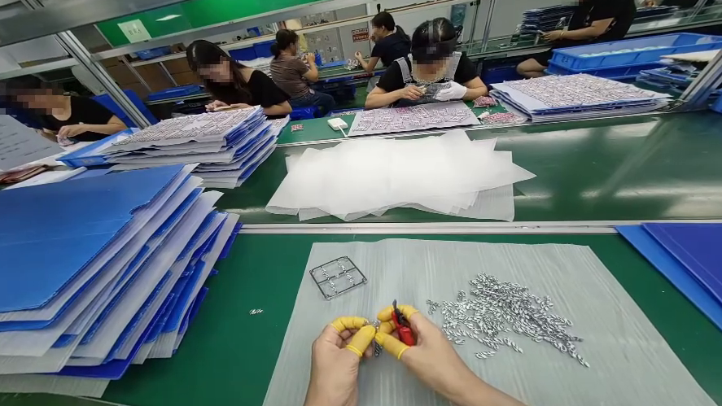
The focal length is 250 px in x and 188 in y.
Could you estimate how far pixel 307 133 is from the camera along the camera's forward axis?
1.230 meters

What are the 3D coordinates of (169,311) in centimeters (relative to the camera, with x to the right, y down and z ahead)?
(-32.5, 24.4, 39.6)

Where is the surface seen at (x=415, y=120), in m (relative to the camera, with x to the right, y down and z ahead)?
(0.223, -0.459, 1.097)

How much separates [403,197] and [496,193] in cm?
22.5

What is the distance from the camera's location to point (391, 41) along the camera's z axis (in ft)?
7.292

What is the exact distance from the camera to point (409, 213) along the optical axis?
2.035 feet

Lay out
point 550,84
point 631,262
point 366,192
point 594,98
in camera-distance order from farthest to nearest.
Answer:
point 550,84, point 594,98, point 366,192, point 631,262

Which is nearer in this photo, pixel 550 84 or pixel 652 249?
pixel 652 249

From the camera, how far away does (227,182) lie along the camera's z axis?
33.54 inches

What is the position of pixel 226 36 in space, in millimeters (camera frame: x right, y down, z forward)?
(-1500, -2460, 2705)

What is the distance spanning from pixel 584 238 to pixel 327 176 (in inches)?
23.93

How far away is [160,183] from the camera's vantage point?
0.422 metres

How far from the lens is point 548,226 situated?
21.96 inches

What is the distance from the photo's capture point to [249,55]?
4527 millimetres

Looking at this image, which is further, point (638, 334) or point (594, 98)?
point (594, 98)

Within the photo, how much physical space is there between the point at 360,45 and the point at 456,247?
5.329 m

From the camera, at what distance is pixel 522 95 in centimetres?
109.7

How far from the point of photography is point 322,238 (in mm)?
577

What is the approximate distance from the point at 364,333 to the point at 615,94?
1321 mm

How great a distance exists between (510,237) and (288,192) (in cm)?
55.7

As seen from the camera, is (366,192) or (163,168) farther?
(366,192)

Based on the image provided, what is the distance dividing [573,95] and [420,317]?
1.255m

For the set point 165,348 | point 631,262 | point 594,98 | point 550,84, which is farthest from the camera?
point 550,84
